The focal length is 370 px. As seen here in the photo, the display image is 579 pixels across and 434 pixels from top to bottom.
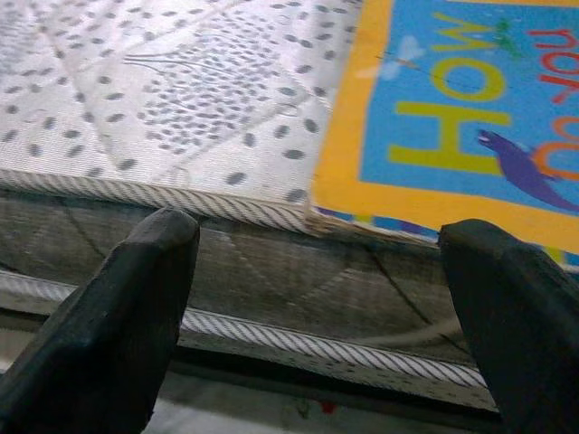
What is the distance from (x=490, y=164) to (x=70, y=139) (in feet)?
0.625

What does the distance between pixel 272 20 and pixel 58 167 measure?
143 millimetres

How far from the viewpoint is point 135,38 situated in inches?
8.75

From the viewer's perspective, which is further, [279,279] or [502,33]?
[502,33]

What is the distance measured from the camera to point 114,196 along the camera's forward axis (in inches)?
6.44

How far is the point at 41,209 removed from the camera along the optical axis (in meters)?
0.175

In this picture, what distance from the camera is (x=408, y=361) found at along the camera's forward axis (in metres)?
0.172

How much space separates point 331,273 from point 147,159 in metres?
0.099

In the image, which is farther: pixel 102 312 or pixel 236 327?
pixel 236 327

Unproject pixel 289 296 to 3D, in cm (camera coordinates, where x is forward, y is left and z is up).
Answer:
(16.3, 0.0, -3.6)

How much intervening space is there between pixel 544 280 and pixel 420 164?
0.264ft

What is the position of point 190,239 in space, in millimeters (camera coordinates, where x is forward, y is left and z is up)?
(90, 24, -6)

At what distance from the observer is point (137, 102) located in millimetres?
191

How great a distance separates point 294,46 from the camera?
20.2 centimetres

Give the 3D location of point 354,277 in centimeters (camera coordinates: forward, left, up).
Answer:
(14.6, -2.6, -2.5)

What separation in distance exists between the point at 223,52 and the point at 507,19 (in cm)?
15.0

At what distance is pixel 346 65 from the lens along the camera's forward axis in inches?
7.40

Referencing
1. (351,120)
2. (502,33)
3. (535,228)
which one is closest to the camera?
(535,228)

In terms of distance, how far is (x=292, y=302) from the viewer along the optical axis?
16.6 cm

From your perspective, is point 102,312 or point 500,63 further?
point 500,63

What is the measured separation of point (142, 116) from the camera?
0.607ft

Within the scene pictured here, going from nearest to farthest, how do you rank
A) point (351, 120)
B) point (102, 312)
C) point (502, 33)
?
point (102, 312), point (351, 120), point (502, 33)

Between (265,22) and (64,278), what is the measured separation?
186 mm
